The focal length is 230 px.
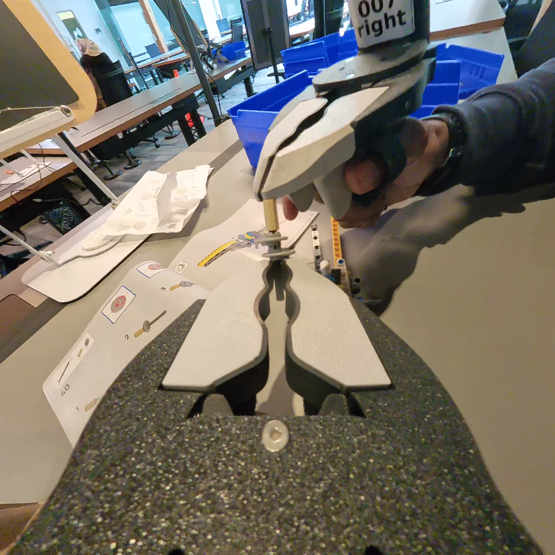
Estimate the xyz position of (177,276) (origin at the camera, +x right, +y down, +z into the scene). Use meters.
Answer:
(-0.108, -0.001, 0.250)

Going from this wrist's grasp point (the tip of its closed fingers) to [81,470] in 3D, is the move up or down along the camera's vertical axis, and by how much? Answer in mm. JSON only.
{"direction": "down", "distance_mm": 49}

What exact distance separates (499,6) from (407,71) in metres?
2.167

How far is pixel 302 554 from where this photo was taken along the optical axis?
36mm

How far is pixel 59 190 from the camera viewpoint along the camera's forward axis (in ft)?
4.151

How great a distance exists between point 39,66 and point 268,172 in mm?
444

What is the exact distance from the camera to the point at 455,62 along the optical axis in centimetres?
32.3

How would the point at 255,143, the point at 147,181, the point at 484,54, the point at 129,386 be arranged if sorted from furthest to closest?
1. the point at 484,54
2. the point at 147,181
3. the point at 255,143
4. the point at 129,386

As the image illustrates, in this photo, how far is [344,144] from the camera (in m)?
0.119

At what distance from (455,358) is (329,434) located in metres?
0.183

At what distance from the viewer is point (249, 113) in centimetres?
36.3

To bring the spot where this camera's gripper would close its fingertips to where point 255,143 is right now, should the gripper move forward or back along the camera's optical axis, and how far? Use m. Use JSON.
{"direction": "forward", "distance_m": 0.264}

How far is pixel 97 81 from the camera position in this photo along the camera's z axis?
2.707 metres

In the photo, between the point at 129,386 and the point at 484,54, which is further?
the point at 484,54

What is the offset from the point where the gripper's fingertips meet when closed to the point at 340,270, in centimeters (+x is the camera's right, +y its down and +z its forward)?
(5.8, 0.4, 6.4)

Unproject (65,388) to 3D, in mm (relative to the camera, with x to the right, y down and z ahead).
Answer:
(-202, 106, 222)

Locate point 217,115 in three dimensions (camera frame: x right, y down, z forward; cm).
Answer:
(-18.4, -49.8, 71.7)

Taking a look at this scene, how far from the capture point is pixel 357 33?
0.166 meters

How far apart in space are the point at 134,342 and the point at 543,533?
0.969 feet

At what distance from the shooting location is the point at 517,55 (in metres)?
0.924

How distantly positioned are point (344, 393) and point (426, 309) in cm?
18.7

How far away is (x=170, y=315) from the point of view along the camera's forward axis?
217 mm

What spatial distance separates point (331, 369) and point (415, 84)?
14.7 centimetres

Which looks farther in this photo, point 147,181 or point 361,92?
point 147,181

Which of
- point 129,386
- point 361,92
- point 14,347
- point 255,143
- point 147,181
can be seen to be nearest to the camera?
point 129,386

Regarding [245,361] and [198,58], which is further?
[198,58]

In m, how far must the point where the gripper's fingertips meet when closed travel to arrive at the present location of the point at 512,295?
0.214
